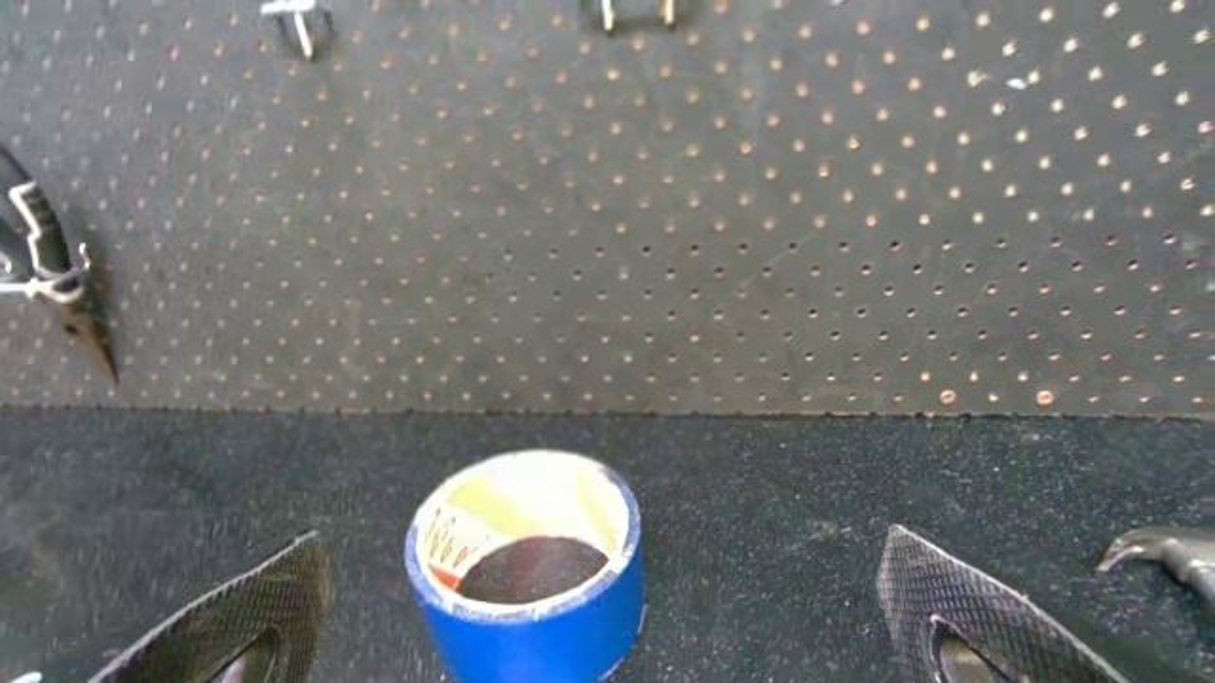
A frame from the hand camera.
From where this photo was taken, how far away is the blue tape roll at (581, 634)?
8.5 inches
